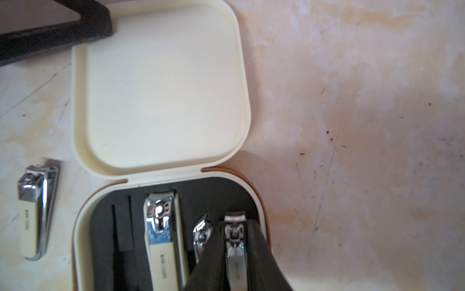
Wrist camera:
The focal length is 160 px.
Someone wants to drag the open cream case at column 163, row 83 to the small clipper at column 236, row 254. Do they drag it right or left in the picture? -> right
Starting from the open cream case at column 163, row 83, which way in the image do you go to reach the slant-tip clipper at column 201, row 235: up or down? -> down
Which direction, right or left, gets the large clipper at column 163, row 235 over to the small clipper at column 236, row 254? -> right
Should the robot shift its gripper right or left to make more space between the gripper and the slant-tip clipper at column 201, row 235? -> right
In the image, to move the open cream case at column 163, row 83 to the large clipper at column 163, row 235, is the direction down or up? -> down
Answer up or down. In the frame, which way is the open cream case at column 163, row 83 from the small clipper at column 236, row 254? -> up
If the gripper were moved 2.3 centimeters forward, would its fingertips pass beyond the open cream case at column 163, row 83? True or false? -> false
